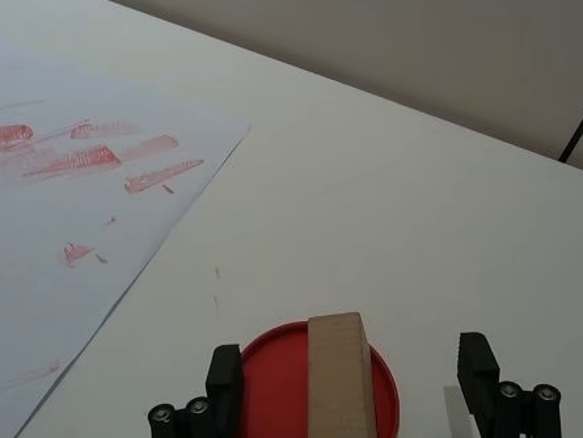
> Quick check: how far is the point at 206,95 from the point at 186,432? [metres] Format: JSON
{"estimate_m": 0.217}
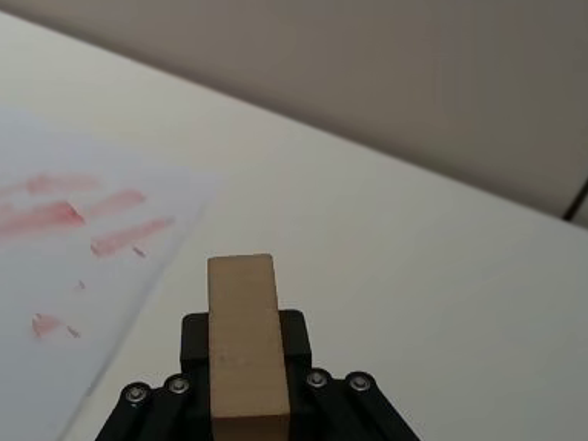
> Quick check: how far is the stamp at 241,315 from the point at 518,66? [metres] Format: JSON
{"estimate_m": 0.256}
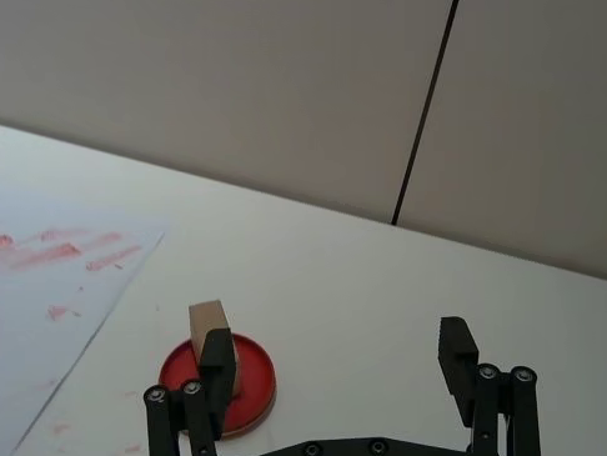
> Quick check: how far is the stamp at 209,319 from the point at 84,36? [metres] Format: JSON
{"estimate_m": 0.326}
